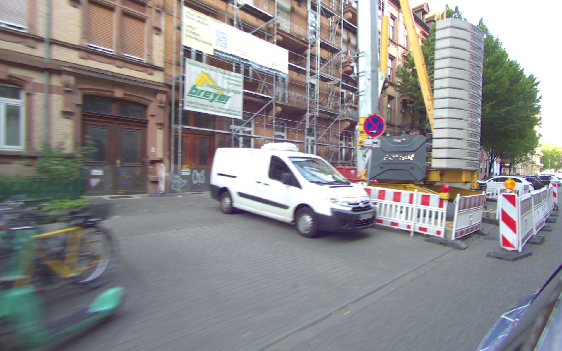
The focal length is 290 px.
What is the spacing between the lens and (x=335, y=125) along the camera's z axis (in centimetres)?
2006

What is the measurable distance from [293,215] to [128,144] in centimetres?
819

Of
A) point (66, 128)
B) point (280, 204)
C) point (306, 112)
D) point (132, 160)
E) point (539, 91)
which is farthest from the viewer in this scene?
point (539, 91)

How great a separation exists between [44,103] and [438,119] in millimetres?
12287

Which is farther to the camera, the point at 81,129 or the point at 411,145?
the point at 81,129

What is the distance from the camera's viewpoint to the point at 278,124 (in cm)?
1517

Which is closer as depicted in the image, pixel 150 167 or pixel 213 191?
pixel 213 191

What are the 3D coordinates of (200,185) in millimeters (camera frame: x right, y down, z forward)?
(-3606, 614, 13720)

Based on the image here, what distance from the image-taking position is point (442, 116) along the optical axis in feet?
27.2

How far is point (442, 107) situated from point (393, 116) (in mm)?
19463

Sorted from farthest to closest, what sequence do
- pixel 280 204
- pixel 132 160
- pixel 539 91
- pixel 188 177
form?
pixel 539 91 > pixel 188 177 > pixel 132 160 > pixel 280 204

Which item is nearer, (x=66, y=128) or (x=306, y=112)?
(x=66, y=128)

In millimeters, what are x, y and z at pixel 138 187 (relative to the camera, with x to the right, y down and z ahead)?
(-5601, 604, 11773)

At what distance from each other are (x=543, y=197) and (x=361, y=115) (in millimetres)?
5741

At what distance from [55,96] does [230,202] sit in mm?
6892

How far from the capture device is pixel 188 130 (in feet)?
43.3

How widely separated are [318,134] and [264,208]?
12.6m

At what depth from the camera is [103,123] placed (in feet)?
35.7

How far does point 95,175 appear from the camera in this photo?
1075cm

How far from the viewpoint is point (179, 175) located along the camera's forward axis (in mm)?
11557

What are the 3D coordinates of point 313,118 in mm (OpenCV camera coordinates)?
(2345, -3292, 18575)

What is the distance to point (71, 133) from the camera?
9943 mm

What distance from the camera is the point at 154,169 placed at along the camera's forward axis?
11.8 metres
